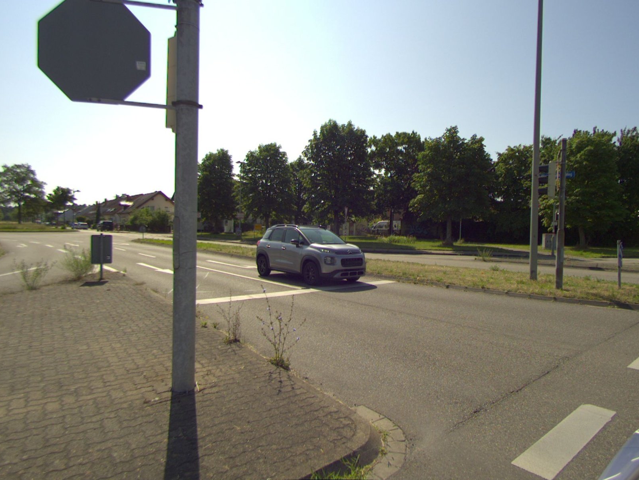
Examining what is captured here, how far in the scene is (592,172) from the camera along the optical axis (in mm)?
32848

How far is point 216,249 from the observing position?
22851 mm

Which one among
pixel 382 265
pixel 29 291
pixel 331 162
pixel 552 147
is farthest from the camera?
pixel 552 147

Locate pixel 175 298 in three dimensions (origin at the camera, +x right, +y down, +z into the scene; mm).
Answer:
(-3109, 1218, 8710)

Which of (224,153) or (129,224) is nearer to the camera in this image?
(224,153)

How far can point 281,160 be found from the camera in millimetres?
45894

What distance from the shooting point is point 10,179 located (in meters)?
77.3

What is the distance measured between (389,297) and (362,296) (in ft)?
2.07

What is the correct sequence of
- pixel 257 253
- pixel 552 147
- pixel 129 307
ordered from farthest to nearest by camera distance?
pixel 552 147 > pixel 257 253 > pixel 129 307

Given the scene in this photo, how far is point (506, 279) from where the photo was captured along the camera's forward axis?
36.2 ft

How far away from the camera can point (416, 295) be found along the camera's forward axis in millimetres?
8991

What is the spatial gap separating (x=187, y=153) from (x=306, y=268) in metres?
7.84

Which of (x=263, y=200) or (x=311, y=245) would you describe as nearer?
(x=311, y=245)

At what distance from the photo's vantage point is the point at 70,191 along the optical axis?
6767 cm

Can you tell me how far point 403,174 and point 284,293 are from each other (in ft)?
171

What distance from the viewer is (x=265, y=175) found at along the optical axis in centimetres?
4803

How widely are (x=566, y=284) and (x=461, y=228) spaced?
1689 inches

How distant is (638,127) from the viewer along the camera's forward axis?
40381mm

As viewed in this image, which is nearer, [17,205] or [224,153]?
[224,153]

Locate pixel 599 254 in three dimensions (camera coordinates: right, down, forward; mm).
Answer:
(19585, 951, 27194)

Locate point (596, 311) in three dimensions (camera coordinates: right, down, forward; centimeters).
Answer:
(519, 129, 730)

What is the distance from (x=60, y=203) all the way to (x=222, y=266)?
64.8m

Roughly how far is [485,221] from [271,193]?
27.3 meters
